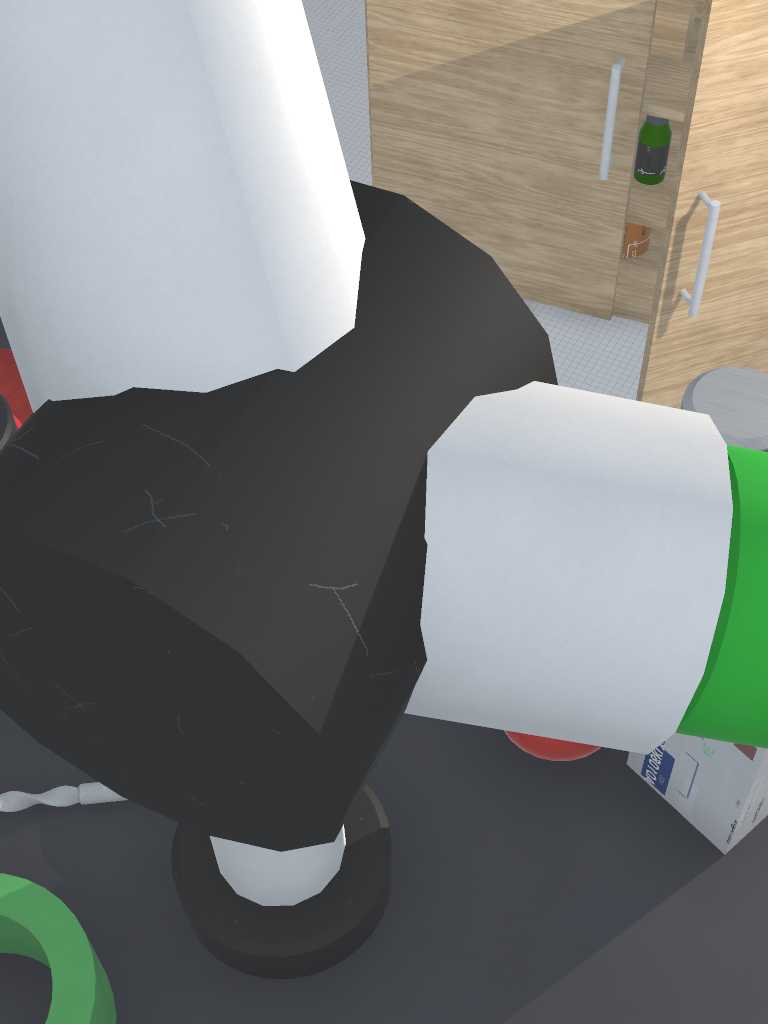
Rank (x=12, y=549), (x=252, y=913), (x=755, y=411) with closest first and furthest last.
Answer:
1. (x=12, y=549)
2. (x=252, y=913)
3. (x=755, y=411)

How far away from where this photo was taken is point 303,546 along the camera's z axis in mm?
184

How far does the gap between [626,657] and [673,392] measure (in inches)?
62.68

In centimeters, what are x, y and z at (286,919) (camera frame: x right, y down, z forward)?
(-4.2, 17.5, 59.3)

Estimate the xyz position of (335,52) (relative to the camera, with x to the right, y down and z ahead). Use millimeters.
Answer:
(-85, -803, 2413)

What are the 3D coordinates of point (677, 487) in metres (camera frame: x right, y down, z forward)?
(0.044, -0.004, 0.208)

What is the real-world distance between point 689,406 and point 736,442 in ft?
0.094

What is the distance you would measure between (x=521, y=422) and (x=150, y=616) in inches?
2.60

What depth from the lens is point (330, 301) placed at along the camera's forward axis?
0.200m

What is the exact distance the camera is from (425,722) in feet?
2.266

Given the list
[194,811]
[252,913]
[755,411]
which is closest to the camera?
[194,811]

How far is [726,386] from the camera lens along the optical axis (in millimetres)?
644

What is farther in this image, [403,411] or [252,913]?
[252,913]

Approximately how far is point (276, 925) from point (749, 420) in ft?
1.011

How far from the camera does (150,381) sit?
0.633 ft

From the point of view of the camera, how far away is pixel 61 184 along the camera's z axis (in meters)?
0.186

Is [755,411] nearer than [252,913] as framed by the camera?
No

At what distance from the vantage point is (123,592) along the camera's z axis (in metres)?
0.177

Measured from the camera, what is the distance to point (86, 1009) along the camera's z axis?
55.9 centimetres

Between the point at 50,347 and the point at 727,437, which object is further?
the point at 727,437

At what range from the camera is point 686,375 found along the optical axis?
1735 mm

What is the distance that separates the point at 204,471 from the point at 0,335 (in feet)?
2.388

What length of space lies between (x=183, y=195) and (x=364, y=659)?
6.8 cm
